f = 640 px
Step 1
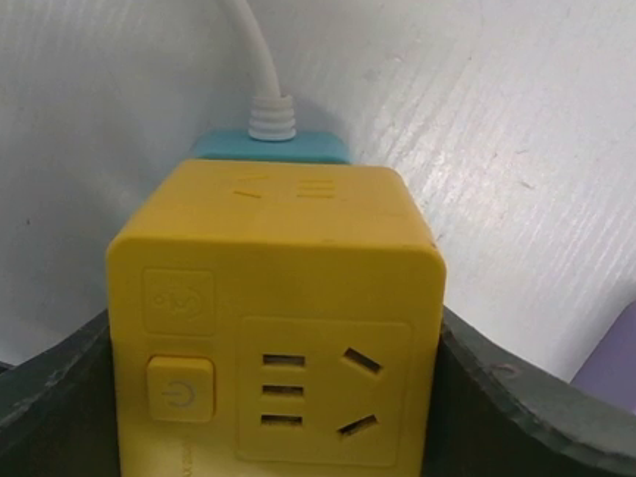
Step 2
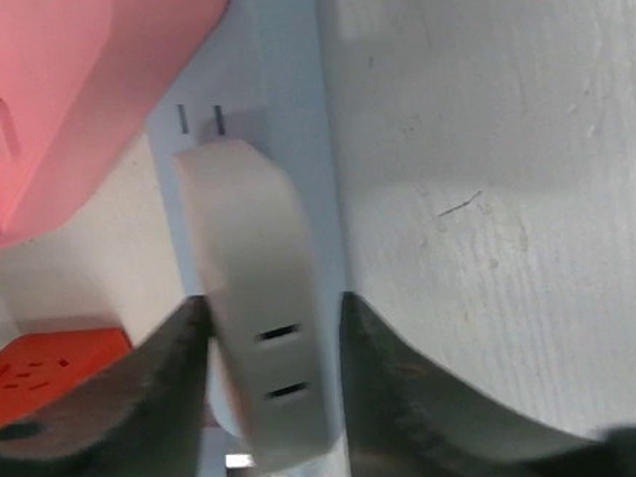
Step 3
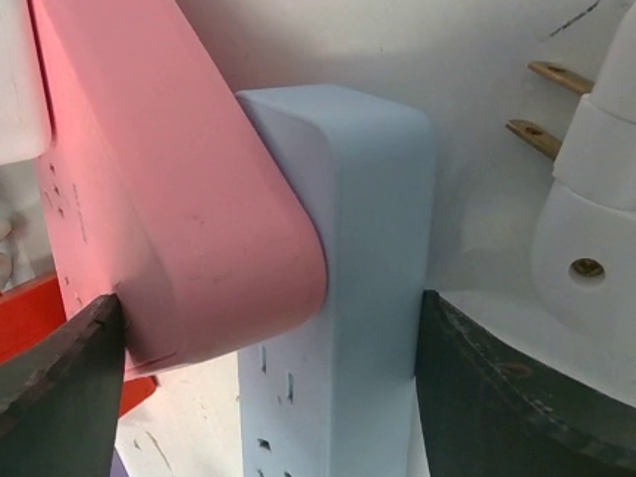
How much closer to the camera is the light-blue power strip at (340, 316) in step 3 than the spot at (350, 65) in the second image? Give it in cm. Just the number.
4.5
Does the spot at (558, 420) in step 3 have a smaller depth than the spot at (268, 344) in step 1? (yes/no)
Yes
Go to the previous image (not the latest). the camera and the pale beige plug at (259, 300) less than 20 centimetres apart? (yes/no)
Yes
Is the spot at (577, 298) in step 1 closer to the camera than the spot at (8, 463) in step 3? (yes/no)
No
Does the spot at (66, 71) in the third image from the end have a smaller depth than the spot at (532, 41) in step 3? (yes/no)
No
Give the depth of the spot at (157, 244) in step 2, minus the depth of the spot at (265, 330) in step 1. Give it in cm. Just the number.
10.9
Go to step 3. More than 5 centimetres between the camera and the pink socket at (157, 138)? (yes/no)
Yes
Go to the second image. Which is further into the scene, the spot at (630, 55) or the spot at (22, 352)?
spot at (22, 352)
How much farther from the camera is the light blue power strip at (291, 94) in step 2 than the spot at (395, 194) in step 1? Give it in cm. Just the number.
2.6
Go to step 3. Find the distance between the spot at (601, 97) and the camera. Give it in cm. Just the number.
10.4
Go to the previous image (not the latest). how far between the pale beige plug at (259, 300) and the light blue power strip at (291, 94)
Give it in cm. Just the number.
6.2
